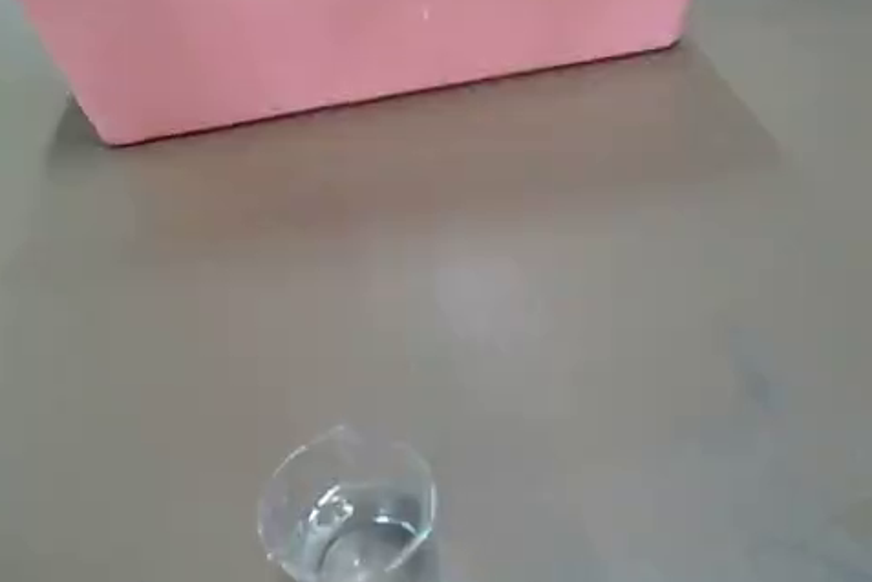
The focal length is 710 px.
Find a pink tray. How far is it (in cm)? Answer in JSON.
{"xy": [172, 35], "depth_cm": 32.3}
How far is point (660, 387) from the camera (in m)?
0.218
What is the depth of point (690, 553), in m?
0.183
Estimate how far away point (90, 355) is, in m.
0.268
